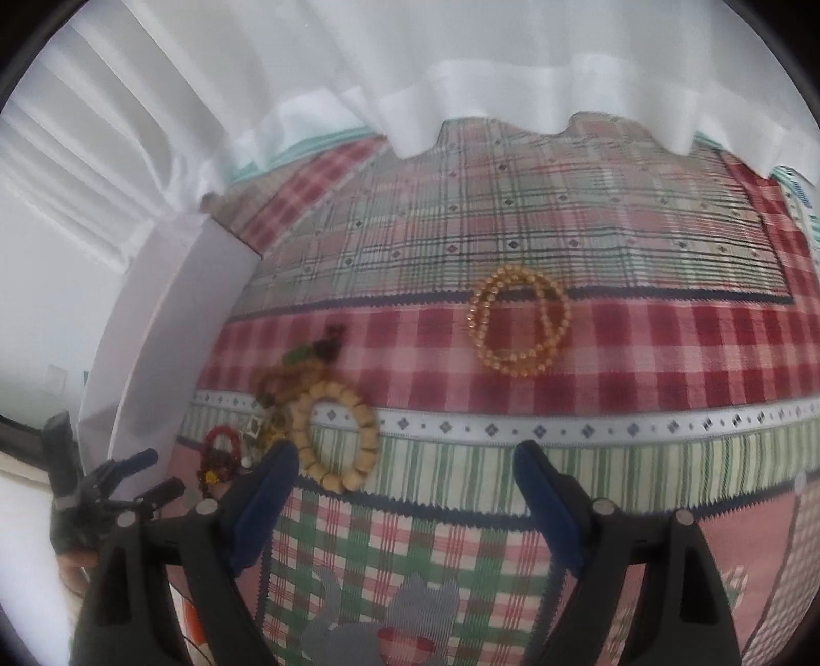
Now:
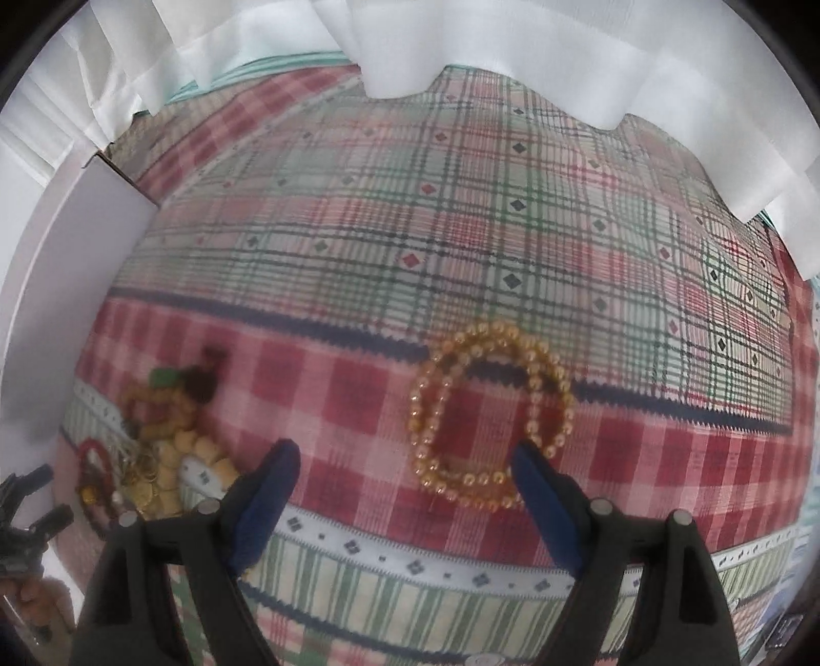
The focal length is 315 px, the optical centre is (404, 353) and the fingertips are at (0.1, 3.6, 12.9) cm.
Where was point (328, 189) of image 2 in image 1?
[391, 221]
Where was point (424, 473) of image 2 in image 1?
[484, 358]
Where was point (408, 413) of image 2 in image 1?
[468, 327]
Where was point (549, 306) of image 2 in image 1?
[539, 252]
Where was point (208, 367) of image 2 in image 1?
[331, 339]
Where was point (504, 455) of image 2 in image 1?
[532, 340]
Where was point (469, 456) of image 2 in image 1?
[511, 346]
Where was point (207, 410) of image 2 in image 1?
[333, 366]
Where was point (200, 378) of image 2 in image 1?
[326, 346]
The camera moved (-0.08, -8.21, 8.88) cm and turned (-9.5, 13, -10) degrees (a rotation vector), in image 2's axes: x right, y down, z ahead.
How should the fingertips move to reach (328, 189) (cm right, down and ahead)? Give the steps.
Match in image 1: (391, 221)
Lens distortion: too large to triangulate
Depth ~ 17.9 cm
Right of the camera ~ -4.9 cm
Down from the camera ~ -10.6 cm
From the fingertips = (right, down, depth) - fingertips = (-4.9, -10.6, 17.9) - (0.1, 3.6, 12.9) = (-5.0, -14.2, 5.0) cm
Between the fingers? no
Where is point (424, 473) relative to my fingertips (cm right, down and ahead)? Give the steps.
Match in image 1: (484, 358)
Lens distortion: small
Corrected for the turn = (484, 358) rotated by (9.5, -13, 10) degrees = (414, 314)
Parallax in y = 314 - 473 = -159 px
Pixels from centre = 314 - 353 = -39 px
Depth = (focal length * move down - pixels from centre * move ahead) / parallax = (315 * (-8.21) - (-39) * 8.88) / (-159) = (-2586.15 - (-346.32)) / (-159) = -2239.83 / (-159) = 14.1 cm
Right of the camera ~ 0.9 cm
Down from the camera ~ 5.6 cm
From the fingertips = (right, down, depth) - fingertips = (0.9, 5.6, 14.1) - (0.1, 3.6, 12.9) = (0.8, 2.0, 1.2) cm
Between the fingers? no
